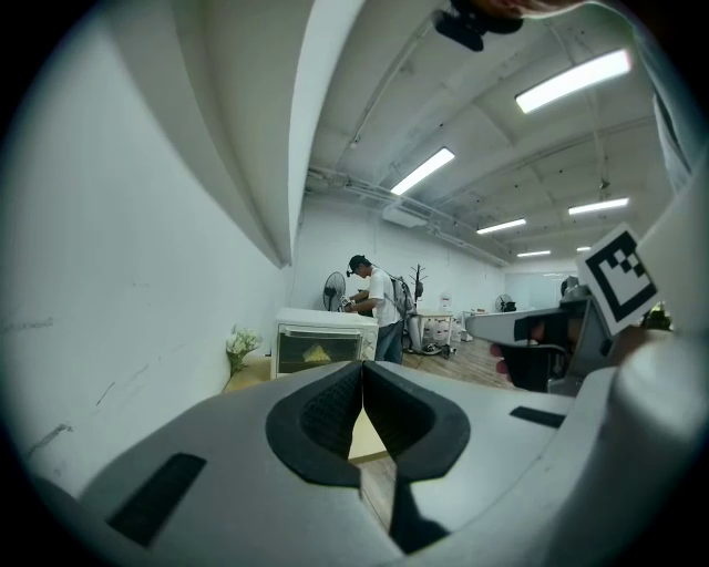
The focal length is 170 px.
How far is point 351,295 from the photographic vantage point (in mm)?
3612

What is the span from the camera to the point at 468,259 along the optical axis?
5.001 metres

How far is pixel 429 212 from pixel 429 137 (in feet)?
6.131

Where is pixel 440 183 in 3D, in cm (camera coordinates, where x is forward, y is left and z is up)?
(288.5, -166.1, 197.9)

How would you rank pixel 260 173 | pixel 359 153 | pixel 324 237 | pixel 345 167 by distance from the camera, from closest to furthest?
pixel 260 173 → pixel 359 153 → pixel 345 167 → pixel 324 237

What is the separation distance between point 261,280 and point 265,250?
22.3cm

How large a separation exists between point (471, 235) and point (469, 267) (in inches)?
43.07

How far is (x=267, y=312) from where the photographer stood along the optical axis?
1456mm

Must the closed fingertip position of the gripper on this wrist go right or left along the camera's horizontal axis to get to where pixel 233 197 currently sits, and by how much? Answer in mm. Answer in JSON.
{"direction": "left", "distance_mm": 401}

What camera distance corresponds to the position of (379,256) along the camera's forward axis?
152.93 inches

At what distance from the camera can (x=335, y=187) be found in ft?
10.628

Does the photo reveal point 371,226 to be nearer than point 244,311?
No

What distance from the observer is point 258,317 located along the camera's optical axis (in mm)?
1088

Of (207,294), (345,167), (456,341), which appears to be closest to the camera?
(207,294)

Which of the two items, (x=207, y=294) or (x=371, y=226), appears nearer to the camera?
(x=207, y=294)

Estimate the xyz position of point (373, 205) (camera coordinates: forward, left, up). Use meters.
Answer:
(3.857, -0.395, 1.856)

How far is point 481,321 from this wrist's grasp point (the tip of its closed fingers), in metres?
0.127

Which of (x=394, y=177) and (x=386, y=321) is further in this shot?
(x=394, y=177)

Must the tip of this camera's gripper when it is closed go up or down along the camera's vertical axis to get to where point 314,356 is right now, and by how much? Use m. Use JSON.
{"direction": "down", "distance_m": 0.250}

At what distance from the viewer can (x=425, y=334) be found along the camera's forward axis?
4137mm

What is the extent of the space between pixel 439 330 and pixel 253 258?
4.345 meters

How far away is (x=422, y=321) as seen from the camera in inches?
128.98

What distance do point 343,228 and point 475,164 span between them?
286.8cm

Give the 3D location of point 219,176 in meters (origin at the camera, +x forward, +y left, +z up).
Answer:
(0.309, 0.347, 0.265)

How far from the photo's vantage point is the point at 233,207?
1.461 feet

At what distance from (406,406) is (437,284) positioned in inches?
193.54

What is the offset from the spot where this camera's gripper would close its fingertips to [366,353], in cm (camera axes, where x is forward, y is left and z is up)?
(55.8, -2.8, -25.1)
